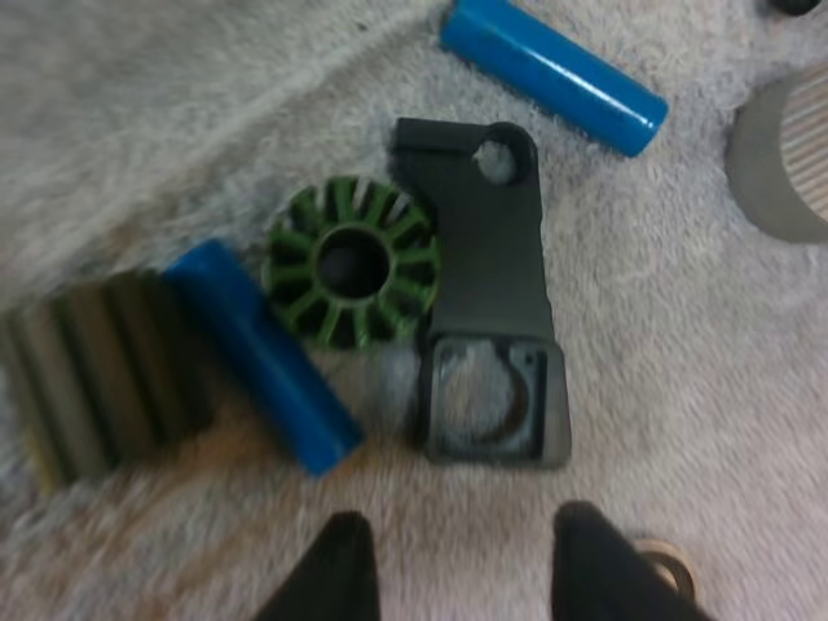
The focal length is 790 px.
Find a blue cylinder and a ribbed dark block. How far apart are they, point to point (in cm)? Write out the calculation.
Blue cylinder: at (267, 356), depth: about 18.8 cm
Ribbed dark block: at (97, 374), depth: about 16.7 cm
Offset across the image: about 3.1 cm
Depth offset = 18.8 - 16.7 = 2.1 cm
Distance = sqrt(offset across the image^2 + depth offset^2) = sqrt(3.1^2 + 2.1^2) = 3.7 cm
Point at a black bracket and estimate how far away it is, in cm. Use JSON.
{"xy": [484, 298], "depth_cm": 19.8}
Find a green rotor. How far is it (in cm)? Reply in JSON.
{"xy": [353, 267], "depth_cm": 17.5}
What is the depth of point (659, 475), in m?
0.218
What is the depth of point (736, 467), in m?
0.222
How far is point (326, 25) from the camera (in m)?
0.211
